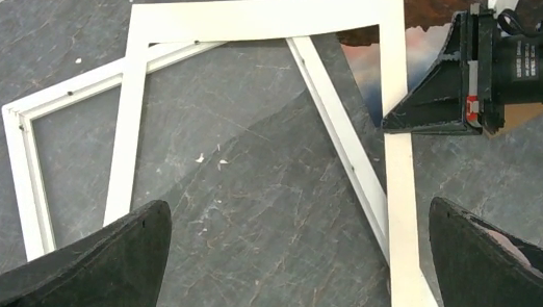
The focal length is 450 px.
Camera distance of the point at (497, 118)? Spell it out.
Fourteen inches
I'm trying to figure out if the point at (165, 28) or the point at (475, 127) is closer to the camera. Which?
The point at (475, 127)
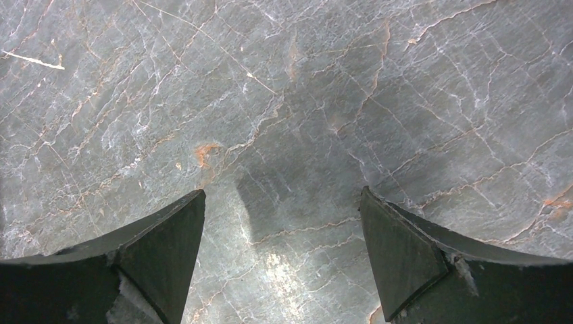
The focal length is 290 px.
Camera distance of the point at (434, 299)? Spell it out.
Three inches
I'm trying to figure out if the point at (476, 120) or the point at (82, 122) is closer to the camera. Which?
The point at (476, 120)
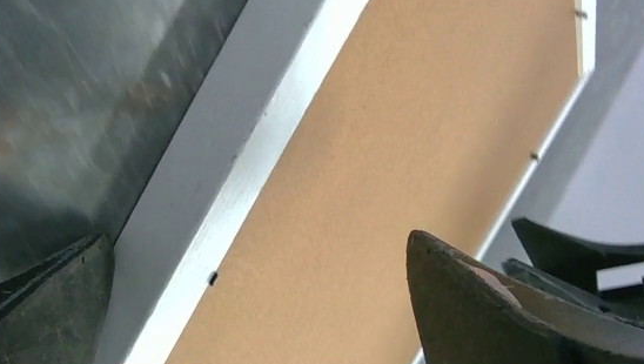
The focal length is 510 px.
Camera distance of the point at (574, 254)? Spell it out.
Twenty-one inches
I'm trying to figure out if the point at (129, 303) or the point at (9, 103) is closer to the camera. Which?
The point at (9, 103)
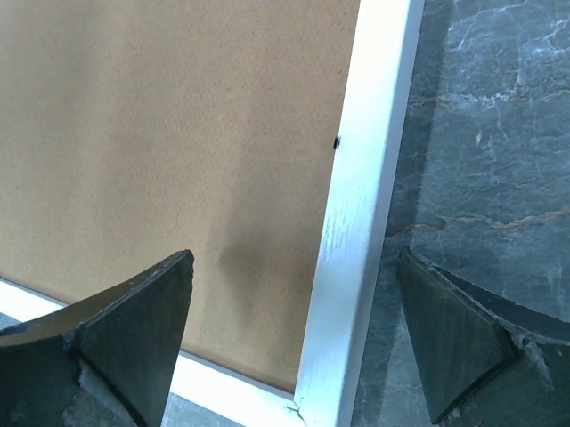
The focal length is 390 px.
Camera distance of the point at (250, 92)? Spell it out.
Six inches
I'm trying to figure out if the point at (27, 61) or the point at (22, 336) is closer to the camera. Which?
The point at (22, 336)
